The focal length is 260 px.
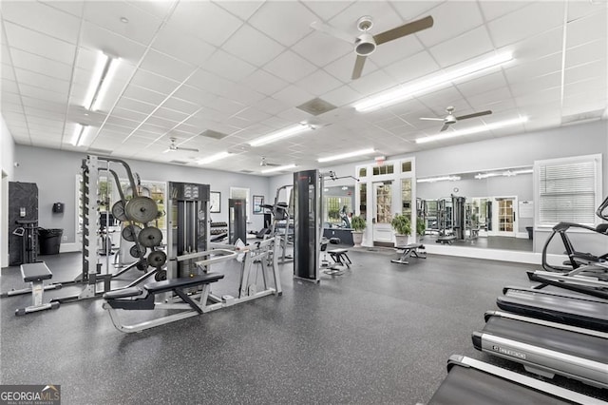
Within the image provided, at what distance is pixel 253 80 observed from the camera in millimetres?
4004

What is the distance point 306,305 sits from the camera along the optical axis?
3.60 meters

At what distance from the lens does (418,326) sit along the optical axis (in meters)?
2.93

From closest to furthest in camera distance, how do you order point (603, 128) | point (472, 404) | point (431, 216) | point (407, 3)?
point (472, 404) < point (407, 3) < point (603, 128) < point (431, 216)

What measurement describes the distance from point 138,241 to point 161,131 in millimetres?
3399

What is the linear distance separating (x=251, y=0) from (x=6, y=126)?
7067 millimetres

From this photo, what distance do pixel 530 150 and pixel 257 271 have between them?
7257 millimetres

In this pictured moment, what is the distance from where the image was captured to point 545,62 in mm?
3535

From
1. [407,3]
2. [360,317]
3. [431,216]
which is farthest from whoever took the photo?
[431,216]

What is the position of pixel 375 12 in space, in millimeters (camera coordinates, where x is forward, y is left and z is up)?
(2693, -735, 1941)

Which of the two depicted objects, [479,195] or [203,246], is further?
[479,195]

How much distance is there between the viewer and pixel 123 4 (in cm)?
255

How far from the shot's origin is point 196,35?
3018mm

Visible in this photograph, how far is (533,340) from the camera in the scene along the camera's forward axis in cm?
205

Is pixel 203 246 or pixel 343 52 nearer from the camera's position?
pixel 343 52

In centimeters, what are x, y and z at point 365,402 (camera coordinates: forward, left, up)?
(176, -41, -134)

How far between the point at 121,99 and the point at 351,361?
5368 millimetres

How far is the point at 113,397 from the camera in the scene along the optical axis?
71.1 inches

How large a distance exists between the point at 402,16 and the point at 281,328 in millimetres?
3561

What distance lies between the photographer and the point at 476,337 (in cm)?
218

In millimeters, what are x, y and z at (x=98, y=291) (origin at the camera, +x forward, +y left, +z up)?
(4074, 3186, -1376)

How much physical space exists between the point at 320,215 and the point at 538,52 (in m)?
3.79

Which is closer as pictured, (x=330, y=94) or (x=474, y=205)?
(x=330, y=94)
